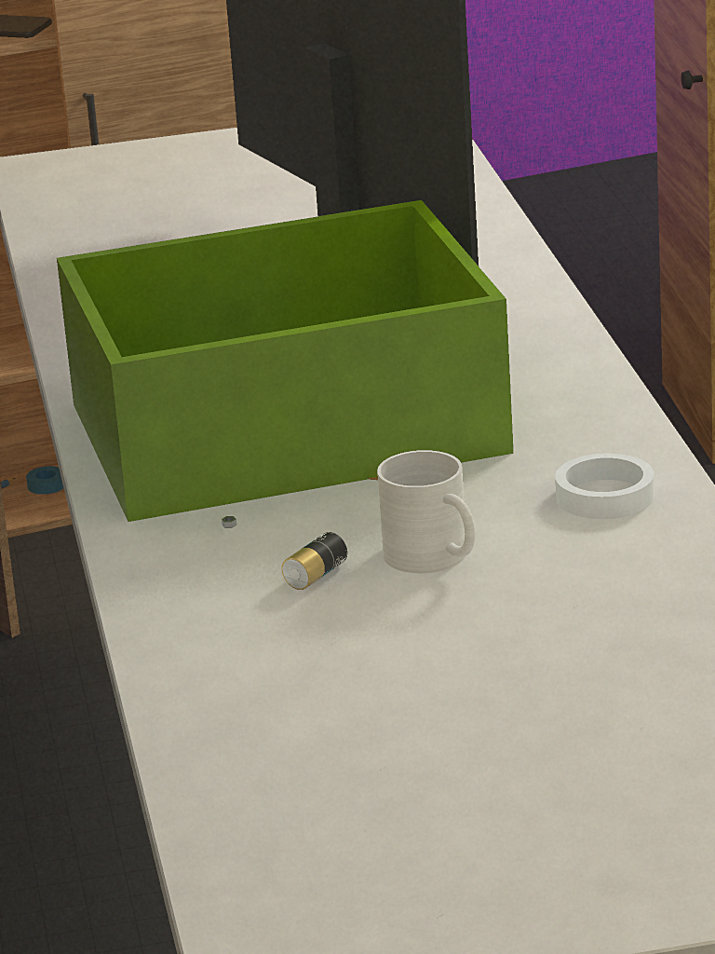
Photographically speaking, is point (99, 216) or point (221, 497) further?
point (99, 216)

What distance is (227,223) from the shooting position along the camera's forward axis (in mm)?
3700

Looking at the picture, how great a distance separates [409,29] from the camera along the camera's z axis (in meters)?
3.232

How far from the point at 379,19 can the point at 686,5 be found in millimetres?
1210

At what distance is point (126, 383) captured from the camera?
291.5 cm

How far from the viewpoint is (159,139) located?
3995 mm

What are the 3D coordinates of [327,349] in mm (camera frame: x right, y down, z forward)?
(-30, -125, 2957)

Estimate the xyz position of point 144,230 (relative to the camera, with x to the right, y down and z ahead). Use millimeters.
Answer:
(-261, -302, 3695)

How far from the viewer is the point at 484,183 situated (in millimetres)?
3764

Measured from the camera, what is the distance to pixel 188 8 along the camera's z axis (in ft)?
14.023

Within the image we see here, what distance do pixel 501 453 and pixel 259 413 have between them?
0.859 ft

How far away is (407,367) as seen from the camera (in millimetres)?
2988

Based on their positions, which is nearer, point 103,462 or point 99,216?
point 103,462

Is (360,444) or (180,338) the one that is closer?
(360,444)

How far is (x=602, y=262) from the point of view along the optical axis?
5358 millimetres

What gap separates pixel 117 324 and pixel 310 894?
992mm

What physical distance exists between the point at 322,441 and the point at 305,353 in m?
0.097
